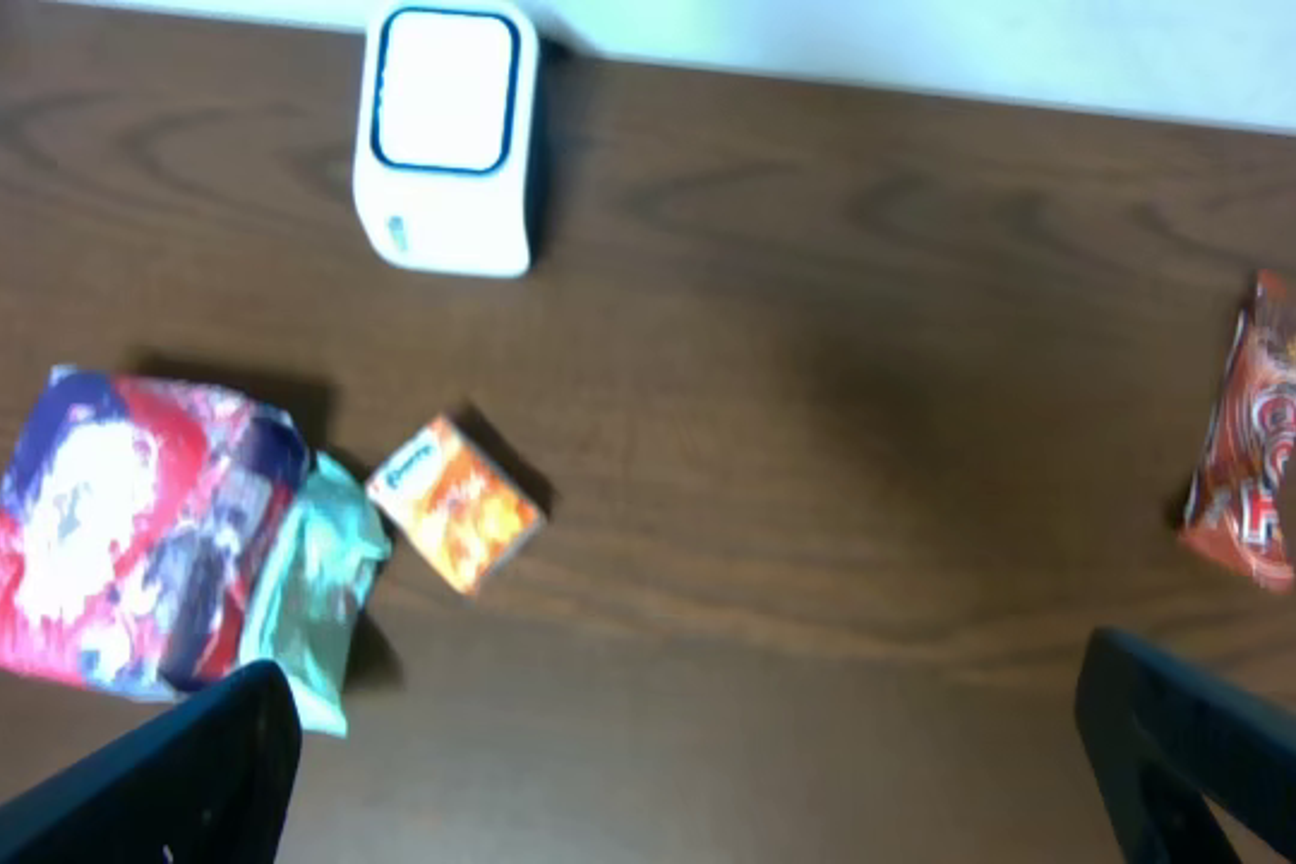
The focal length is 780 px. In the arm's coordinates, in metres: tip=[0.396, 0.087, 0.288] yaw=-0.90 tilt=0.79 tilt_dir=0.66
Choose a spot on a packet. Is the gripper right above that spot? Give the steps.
Packet: pixel (92, 598)
Spot straight below the gripper: (662, 723)
Gap right in the image: about -0.239 m
Gap up in the image: about 0.046 m
Image right, in the arm's axes = (cos(yaw), sin(yaw)) = (cos(-0.90), sin(-0.90)) = (0.622, -0.783)
Image up, in the arm's axes = (-sin(yaw), cos(yaw)) = (0.783, 0.622)
Move = gap right * image right + gap up * image up = -0.239 * (0.622, -0.783) + 0.046 * (0.783, 0.622) = (-0.113, 0.216) m
New position = tip + move = (0.396, 0.087) + (-0.113, 0.216) = (0.283, 0.303) m
Length of the move = sqrt((-0.113)^2 + 0.216^2) = 0.244 m
Lined up (within 0.02 m)? 0.244 >= 0.02, so no
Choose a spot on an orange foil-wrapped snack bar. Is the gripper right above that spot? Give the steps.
Orange foil-wrapped snack bar: pixel (1234, 536)
Spot straight below the gripper: (662, 723)
Gap right in the image: about 0.274 m
Gap up in the image: about 0.084 m
Image right, in the arm's axes = (cos(yaw), sin(yaw)) = (cos(-0.90), sin(-0.90)) = (0.622, -0.783)
Image up, in the arm's axes = (-sin(yaw), cos(yaw)) = (0.783, 0.622)
Move = gap right * image right + gap up * image up = 0.274 * (0.622, -0.783) + 0.084 * (0.783, 0.622) = (0.236, -0.162) m
New position = tip + move = (0.396, 0.087) + (0.236, -0.162) = (0.632, -0.075) m
Length of the move = sqrt(0.236^2 + (-0.162)^2) = 0.286 m
Lined up (within 0.02 m)? 0.286 >= 0.02, so no
